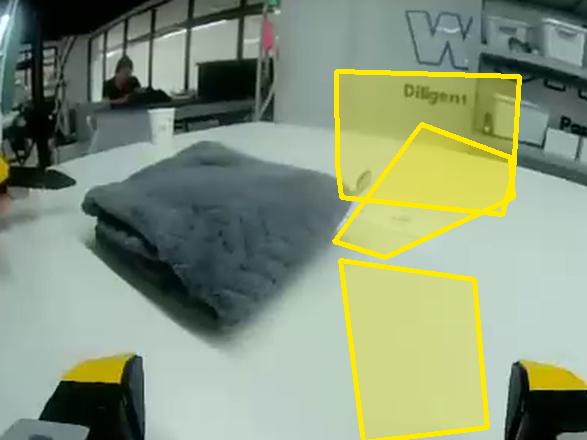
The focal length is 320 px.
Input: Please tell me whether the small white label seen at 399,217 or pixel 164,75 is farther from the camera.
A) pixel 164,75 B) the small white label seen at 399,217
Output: A
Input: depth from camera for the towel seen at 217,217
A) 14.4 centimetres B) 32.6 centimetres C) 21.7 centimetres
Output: C
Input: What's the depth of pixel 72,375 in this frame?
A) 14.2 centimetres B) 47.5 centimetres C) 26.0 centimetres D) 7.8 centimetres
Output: D
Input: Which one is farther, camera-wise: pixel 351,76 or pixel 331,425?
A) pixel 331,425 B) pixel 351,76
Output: B
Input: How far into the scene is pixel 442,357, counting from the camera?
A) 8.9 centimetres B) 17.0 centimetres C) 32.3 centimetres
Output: B
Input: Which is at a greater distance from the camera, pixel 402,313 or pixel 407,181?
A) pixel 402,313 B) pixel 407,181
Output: B
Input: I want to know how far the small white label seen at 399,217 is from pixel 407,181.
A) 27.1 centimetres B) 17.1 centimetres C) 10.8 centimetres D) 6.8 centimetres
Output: B
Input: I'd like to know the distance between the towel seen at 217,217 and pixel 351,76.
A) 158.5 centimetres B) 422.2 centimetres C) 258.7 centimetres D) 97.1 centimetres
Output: C
